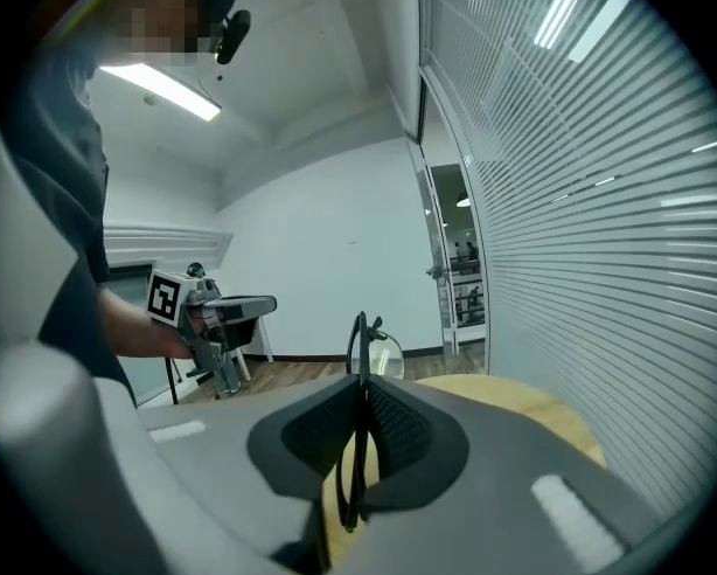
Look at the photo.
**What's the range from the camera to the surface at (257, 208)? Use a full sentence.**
Seen from the camera, the surface at (257, 208) lies at a depth of 2.12 metres.

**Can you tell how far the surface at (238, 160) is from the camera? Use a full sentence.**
The surface at (238, 160) has a depth from the camera of 2.15 metres.

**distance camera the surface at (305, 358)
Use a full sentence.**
The surface at (305, 358) appears at a camera distance of 2.23 metres.

